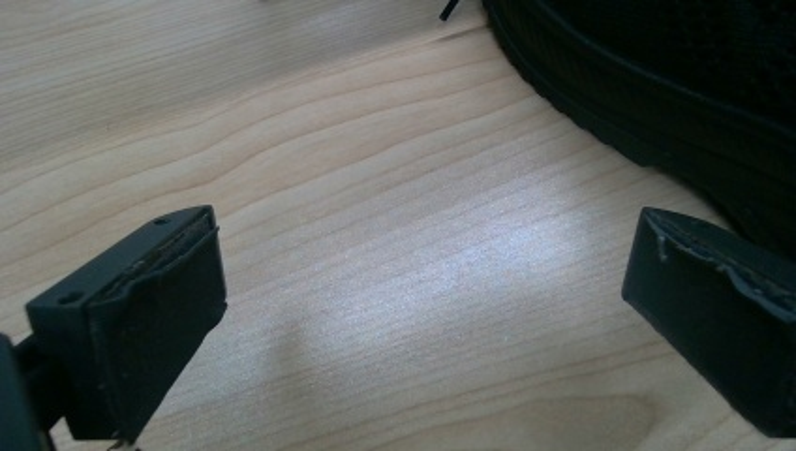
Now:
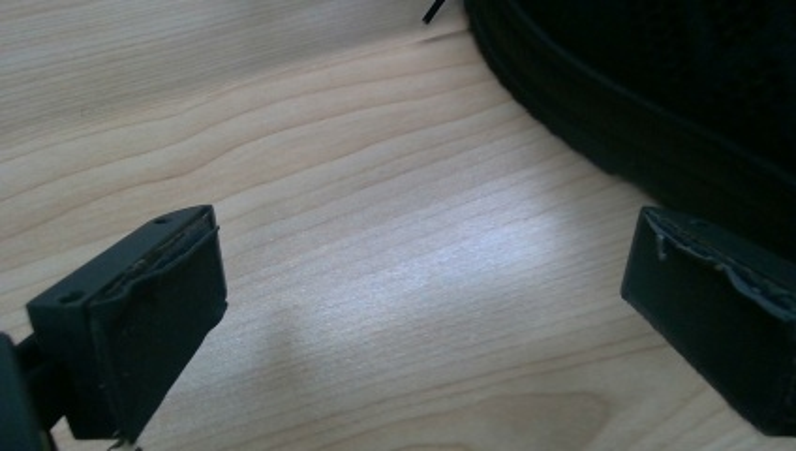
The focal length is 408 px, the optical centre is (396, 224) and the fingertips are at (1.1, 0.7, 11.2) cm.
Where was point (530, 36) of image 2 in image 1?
[554, 26]
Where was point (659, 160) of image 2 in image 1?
[699, 148]
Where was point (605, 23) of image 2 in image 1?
[637, 4]
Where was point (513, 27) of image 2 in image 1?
[535, 17]
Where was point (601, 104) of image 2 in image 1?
[634, 91]
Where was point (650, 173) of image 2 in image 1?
[687, 163]
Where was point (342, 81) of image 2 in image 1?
[361, 83]
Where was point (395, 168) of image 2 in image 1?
[418, 168]
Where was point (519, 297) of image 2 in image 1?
[552, 297]
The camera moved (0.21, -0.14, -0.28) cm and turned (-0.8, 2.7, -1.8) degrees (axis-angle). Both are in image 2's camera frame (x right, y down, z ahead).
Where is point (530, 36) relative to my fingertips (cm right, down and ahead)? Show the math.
Match in image 1: (554, 26)
Lens distortion: small
With the camera's turn undone = (554, 26) rotated by (0.8, -2.7, 1.8) degrees = (539, 27)
Parallax in x = 539 - 530 = 9 px, too small to triangulate
Depth: about 13.8 cm
Right of the camera = (x - centre x) * depth / focal length = (530 - 396) * 13.8 / 408 = 4.5 cm
Down from the camera = (y - centre y) * depth / focal length = (36 - 224) * 13.8 / 408 = -6.4 cm
From the fingertips = (right, down, depth) - fingertips = (4.5, -6.4, 13.8) - (1.1, 0.7, 11.2) = (3.4, -7.1, 2.6) cm
Would closing now pinch that exact spot? no
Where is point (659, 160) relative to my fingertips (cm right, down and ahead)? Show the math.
Match in image 1: (699, 148)
Lens distortion: small
With the camera's turn undone = (699, 148) rotated by (0.8, -2.7, 1.8) degrees = (673, 154)
Parallax in x = 673 - 659 = 14 px
Pixels from centre = 673 - 396 = 277 px
Depth = (focal length * move right - pixels from centre * move ahead) / parallax = (408 * 0.21 - 277 * (-0.28)) / 14 = (85.68 - (-77.56)) / 14 = 163.24 / 14 = 11.7 cm
Right of the camera = (x - centre x) * depth / focal length = (659 - 396) * 11.7 / 408 = 7.5 cm
Down from the camera = (y - centre y) * depth / focal length = (160 - 224) * 11.7 / 408 = -1.8 cm
From the fingertips = (right, down, depth) - fingertips = (7.5, -1.8, 11.7) - (1.1, 0.7, 11.2) = (6.4, -2.5, 0.5) cm
Would closing now pinch that exact spot? no
